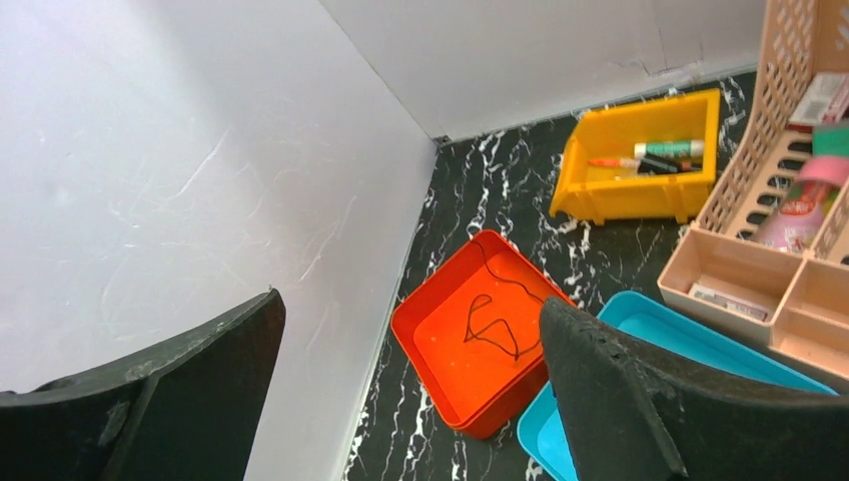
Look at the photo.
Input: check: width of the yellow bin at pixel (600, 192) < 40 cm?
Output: Yes
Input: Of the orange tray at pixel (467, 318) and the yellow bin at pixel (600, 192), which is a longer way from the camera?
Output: orange tray
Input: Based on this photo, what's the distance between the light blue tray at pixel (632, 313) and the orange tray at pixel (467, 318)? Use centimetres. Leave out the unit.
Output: 20.0
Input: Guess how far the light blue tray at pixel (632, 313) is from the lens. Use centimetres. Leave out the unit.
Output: 44.9
